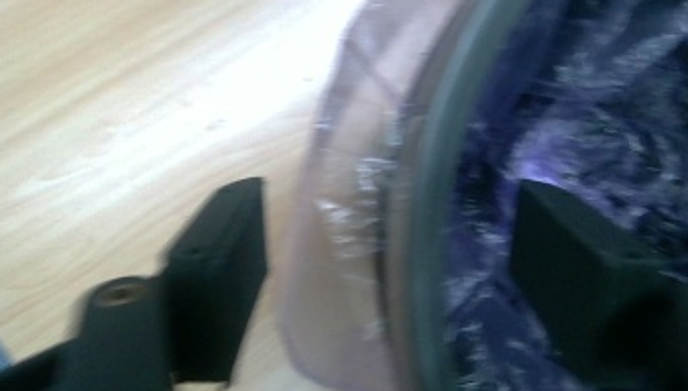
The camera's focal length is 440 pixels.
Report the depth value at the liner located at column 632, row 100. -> 23.3 cm
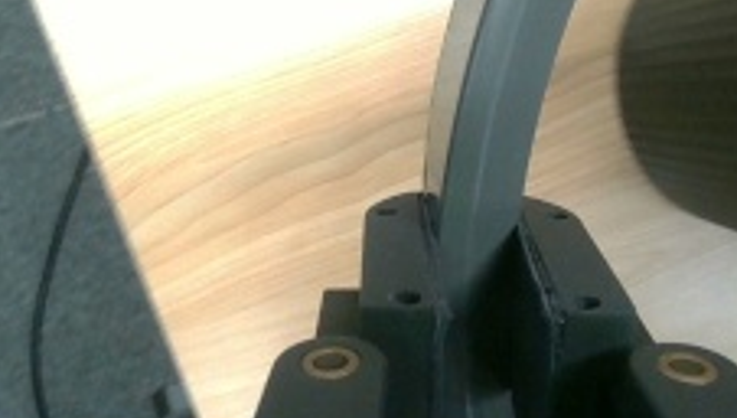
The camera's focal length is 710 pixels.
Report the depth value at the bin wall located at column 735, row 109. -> 30.9 cm
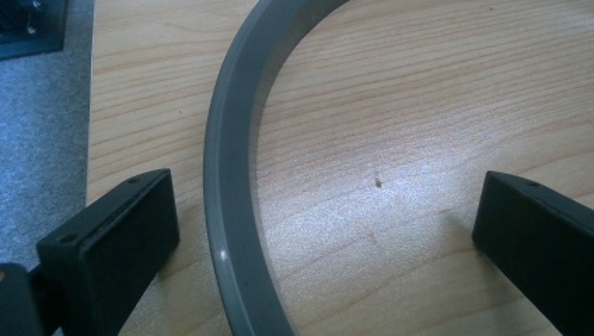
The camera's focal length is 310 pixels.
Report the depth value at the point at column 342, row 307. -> 8.8 cm
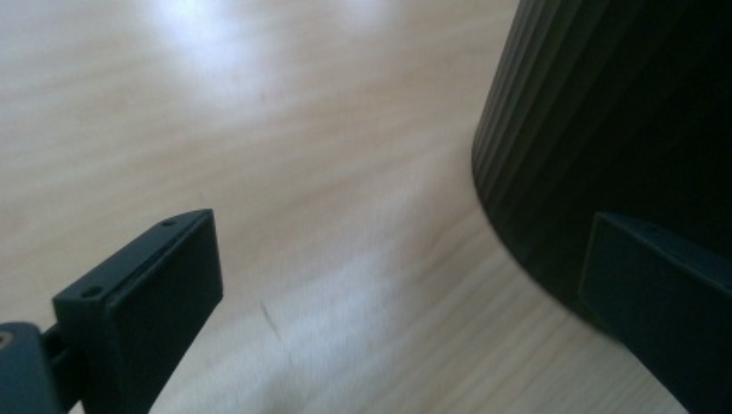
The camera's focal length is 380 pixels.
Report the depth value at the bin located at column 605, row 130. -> 11.3 cm
